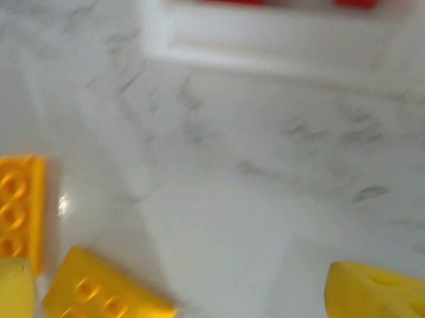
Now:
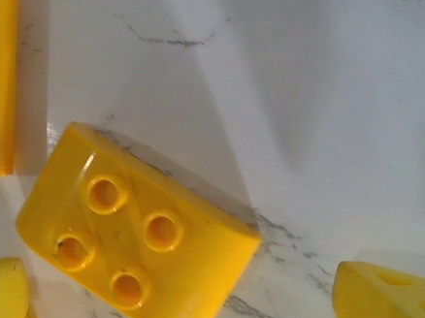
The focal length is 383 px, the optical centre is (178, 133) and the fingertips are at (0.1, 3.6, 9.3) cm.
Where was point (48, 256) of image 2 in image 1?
out of view
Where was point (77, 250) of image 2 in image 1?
out of view
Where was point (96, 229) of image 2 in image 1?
[82, 308]
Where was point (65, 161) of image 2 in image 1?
[68, 268]
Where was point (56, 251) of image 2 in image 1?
out of view
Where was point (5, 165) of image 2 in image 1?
[36, 269]
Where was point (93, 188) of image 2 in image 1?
[81, 285]
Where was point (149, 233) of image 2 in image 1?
[108, 310]
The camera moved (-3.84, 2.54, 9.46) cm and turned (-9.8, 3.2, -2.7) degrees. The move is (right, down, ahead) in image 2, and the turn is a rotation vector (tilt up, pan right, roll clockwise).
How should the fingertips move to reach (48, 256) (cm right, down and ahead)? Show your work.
Match in image 1: out of view, so can't triangulate
Estimated depth ≈ 9.4 cm
Right of the camera = (x - centre x) × depth / focal length = (48 - 178) × 9.4 / 383 = -3.2 cm
Down from the camera = (y - centre y) × depth / focal length = (256 - 133) × 9.4 / 383 = 3.0 cm
From the fingertips = (right, down, depth) - fingertips = (-3.2, 3.0, 9.4) - (0.1, 3.6, 9.3) = (-3.3, -0.6, 0.1) cm
Between the fingers? maybe
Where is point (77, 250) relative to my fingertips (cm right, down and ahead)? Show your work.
Match in image 1: out of view, so can't triangulate
Estimated depth ≈ 9.2 cm
Right of the camera = (x - centre x) × depth / focal length = (77 - 178) × 9.2 / 383 = -2.4 cm
Down from the camera = (y - centre y) × depth / focal length = (250 - 133) × 9.2 / 383 = 2.8 cm
From the fingertips = (right, down, depth) - fingertips = (-2.4, 2.8, 9.2) - (0.1, 3.6, 9.3) = (-2.5, -0.8, -0.1) cm
Between the fingers? maybe
